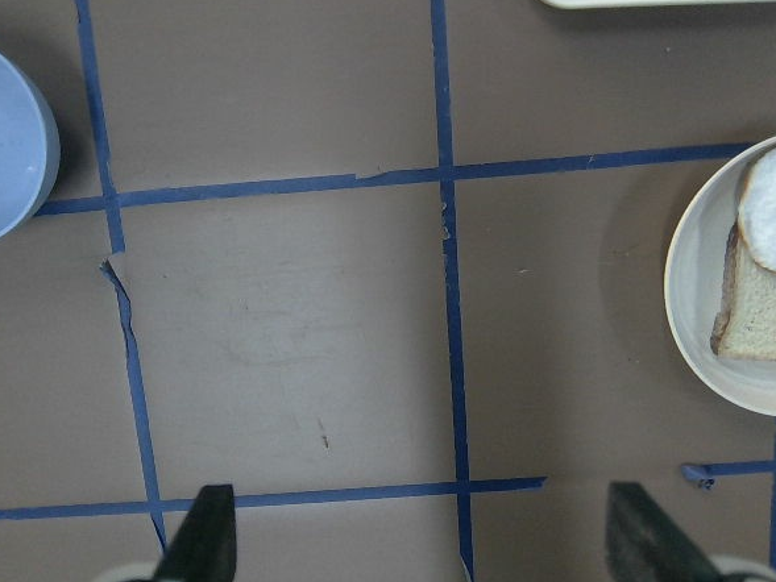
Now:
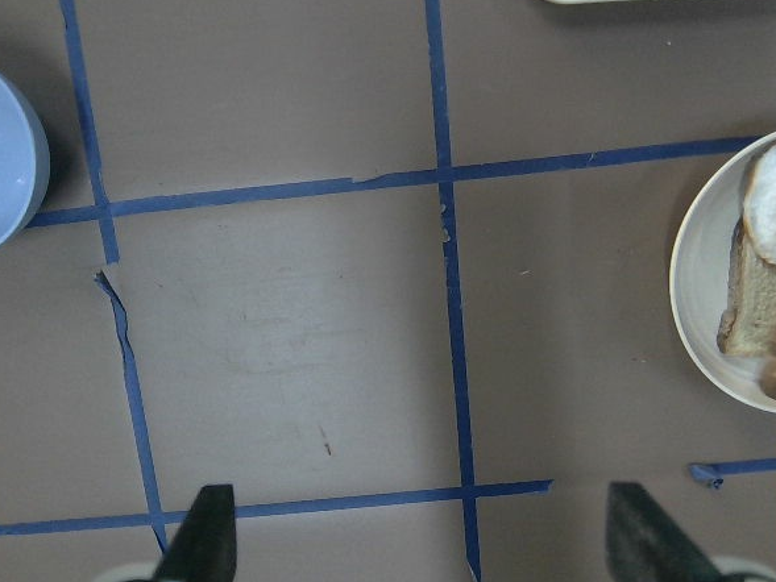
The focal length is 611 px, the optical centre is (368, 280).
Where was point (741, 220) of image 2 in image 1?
[735, 224]
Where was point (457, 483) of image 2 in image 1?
[452, 478]
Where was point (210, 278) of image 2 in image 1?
[213, 270]
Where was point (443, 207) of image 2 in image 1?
[443, 205]
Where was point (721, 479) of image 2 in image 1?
[712, 480]
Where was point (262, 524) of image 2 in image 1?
[260, 514]
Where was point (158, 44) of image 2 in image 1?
[169, 39]
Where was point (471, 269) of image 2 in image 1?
[470, 266]
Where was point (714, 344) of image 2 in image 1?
[708, 346]
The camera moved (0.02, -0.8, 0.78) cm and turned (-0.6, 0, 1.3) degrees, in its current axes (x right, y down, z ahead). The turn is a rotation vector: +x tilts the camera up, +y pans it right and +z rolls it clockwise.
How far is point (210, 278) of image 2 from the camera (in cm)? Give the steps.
Match in image 1: (213, 270)
Lens distortion: small
Corrected for the turn = (213, 270) rotated by (0.6, 0, -1.3) degrees = (213, 267)
Disparity in y = 267 - 278 = -11 px
Pixels from centre = 267 - 280 = -13 px
Depth = (focal length · move down - pixels from centre · move ahead) / disparity = (611 · (-0.8) - (-13) · 0.78) / (-11) = (-488.8 - (-10.14)) / (-11) = -478.66 / (-11) = 43.5 cm
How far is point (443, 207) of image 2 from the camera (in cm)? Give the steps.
Match in image 1: (443, 205)
Lens distortion: small
Corrected for the turn = (443, 205) rotated by (0.6, 0, -1.3) degrees = (441, 197)
Disparity in y = 197 - 207 = -10 px
Pixels from centre = 197 - 280 = -83 px
Depth = (focal length · move down - pixels from centre · move ahead) / disparity = (611 · (-0.8) - (-83) · 0.78) / (-10) = (-488.8 - (-64.74)) / (-10) = -424.06 / (-10) = 42.4 cm
